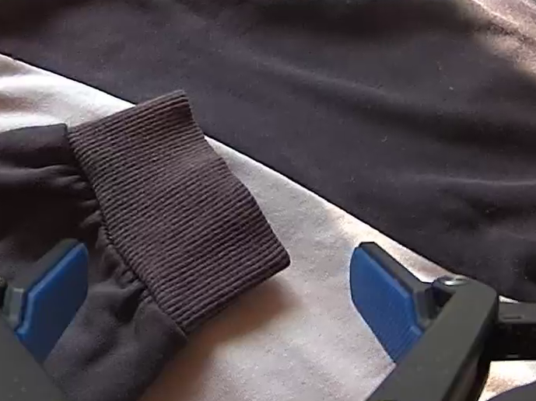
Which half of the photo should I crop off to remove the ribbed cuff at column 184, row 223, left or right?
Options: left | right
Answer: left
In a left-to-right scan of the image, is the ribbed cuff met before or after the midpoint?
Options: before | after
Answer: before
